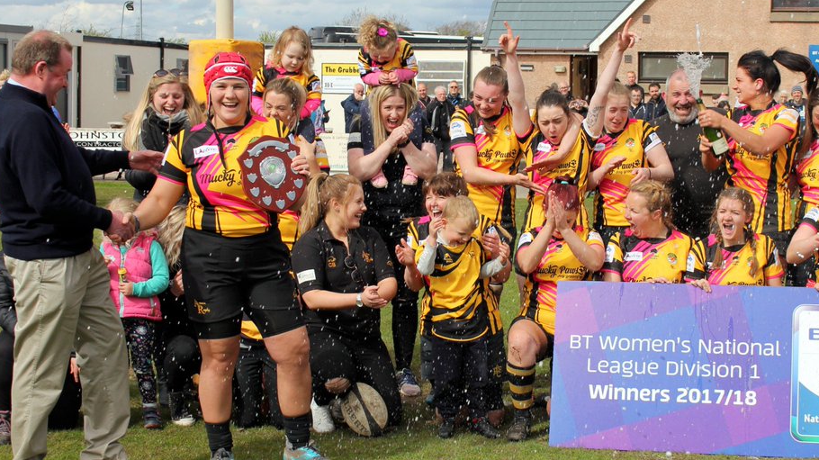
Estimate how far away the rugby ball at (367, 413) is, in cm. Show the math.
Edges: (364, 383), (364, 436)
Actual size ~ 30.8 cm
Apparent size = 436 - 383 = 53 px
Focal length ~ 1030 px
Depth = focal length * actual size / apparent size = 1030 * 30.8 / 53 = 598.6 cm
